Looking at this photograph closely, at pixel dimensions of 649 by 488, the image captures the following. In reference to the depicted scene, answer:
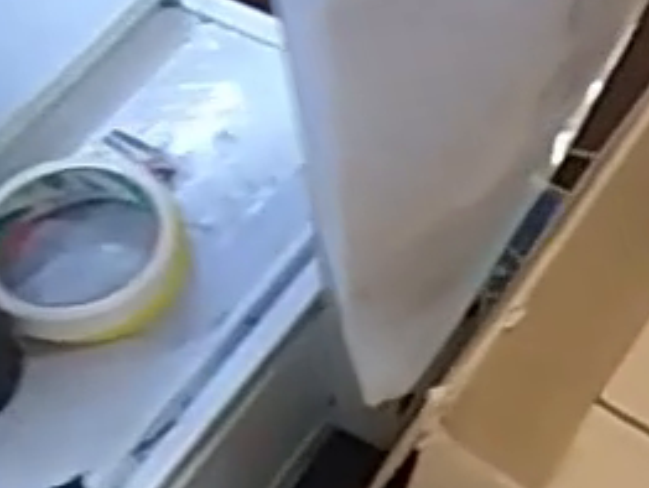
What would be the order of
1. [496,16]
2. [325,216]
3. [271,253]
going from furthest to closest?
1. [271,253]
2. [325,216]
3. [496,16]

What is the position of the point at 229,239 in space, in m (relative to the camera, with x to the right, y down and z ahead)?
(-0.045, -0.002, 0.682)

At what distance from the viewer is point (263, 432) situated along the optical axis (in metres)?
0.706

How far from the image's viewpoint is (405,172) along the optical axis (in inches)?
20.04

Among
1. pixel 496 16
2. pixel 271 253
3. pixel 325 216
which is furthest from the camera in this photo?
pixel 271 253

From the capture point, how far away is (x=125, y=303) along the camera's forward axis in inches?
25.01

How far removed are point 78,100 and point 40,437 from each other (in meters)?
0.200

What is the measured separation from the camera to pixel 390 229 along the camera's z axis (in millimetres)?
541

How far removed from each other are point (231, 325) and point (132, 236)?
0.077m

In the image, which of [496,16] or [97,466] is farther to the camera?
[97,466]

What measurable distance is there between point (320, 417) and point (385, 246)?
0.689ft

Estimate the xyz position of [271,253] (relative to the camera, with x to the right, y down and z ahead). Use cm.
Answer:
(-2.5, 0.5, 67.1)

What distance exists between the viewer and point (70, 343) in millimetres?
641

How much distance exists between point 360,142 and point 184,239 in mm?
194

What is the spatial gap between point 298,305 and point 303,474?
0.123m

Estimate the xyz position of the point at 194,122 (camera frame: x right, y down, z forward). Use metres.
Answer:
(-0.065, -0.061, 0.728)

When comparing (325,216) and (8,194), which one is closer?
(325,216)

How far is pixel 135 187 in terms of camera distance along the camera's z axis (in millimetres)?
680

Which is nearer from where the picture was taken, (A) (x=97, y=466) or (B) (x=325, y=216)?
(B) (x=325, y=216)

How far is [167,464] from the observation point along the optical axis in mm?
613

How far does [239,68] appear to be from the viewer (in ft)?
2.480

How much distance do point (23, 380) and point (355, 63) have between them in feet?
0.856

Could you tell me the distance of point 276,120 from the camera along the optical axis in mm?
728
